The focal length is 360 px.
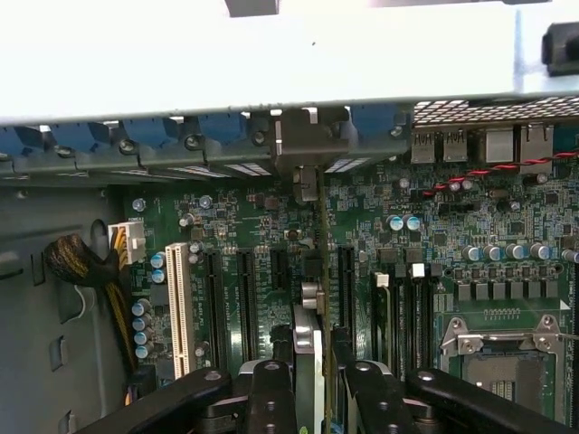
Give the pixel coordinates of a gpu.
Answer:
(308,272)

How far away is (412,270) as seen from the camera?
0.20 metres

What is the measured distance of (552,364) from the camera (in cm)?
21.8

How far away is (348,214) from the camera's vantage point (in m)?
0.22

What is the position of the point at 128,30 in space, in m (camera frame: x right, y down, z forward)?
(-0.030, -0.035, 0.065)

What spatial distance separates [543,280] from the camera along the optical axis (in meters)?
0.21

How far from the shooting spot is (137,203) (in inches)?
8.60

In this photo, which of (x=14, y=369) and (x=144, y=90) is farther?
(x=14, y=369)

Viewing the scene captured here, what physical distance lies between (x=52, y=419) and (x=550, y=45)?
22.2cm

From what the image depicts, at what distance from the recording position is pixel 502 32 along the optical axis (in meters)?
0.06

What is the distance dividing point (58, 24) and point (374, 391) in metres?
0.11

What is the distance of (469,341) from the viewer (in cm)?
21.5

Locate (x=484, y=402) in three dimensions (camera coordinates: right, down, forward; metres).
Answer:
(0.048, 0.044, 0.086)

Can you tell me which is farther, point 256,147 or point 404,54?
point 256,147

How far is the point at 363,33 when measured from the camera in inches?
2.53

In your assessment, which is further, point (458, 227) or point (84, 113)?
point (458, 227)

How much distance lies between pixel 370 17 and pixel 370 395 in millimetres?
84

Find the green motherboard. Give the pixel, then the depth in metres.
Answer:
(507,227), 0.213 metres

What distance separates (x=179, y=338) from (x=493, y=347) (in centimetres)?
19.2
